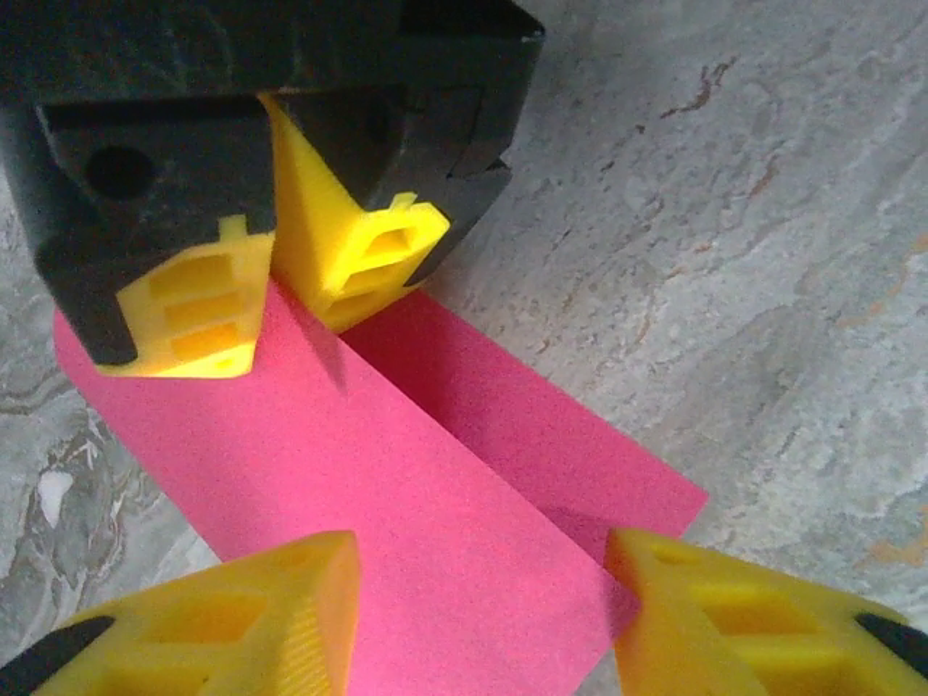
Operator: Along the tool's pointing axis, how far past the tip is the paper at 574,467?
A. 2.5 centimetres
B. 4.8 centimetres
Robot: A
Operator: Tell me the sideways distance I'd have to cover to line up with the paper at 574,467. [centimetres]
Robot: Right by 1.9 centimetres
